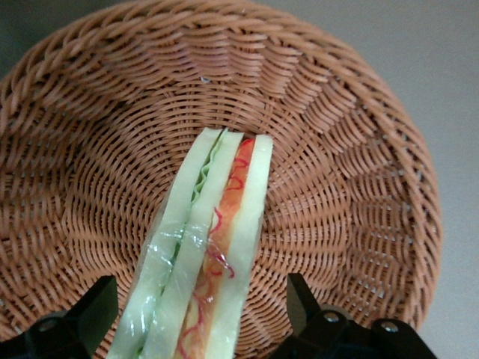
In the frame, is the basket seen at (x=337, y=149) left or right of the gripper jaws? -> right
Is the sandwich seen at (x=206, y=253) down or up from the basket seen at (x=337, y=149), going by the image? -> down
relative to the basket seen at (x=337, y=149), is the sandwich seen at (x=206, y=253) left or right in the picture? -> left
